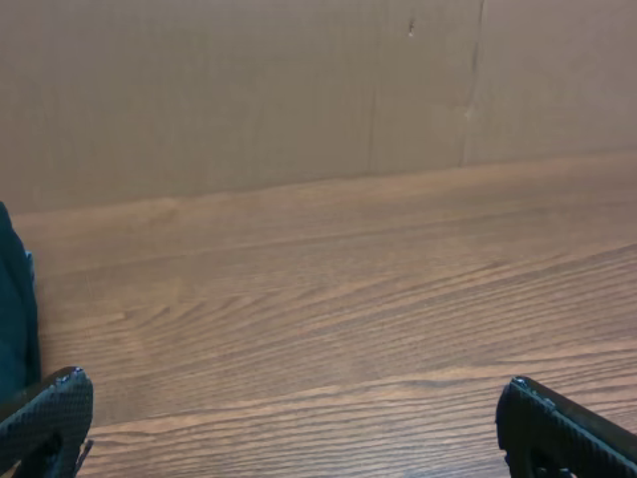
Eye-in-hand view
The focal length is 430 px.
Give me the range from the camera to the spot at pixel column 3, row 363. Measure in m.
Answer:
approximately 0.244 m
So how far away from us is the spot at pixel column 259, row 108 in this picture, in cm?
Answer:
approximately 57.0 cm
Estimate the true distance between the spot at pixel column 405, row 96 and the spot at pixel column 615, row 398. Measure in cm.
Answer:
approximately 44.5 cm
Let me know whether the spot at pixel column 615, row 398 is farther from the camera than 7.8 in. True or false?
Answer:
true
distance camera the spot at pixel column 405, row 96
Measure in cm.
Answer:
approximately 60.7 cm
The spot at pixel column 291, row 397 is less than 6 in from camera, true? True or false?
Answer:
false
